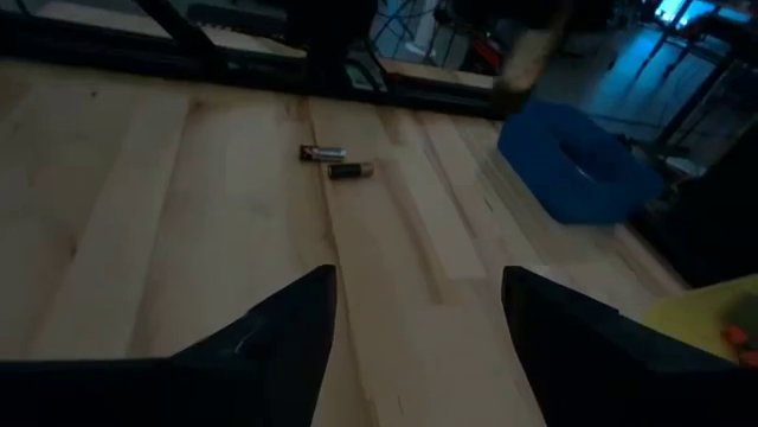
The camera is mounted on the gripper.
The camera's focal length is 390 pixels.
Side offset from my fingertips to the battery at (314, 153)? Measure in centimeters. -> Just about 8.1 centimeters to the left.
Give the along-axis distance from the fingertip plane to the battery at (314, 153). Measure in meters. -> Still 0.300 meters.
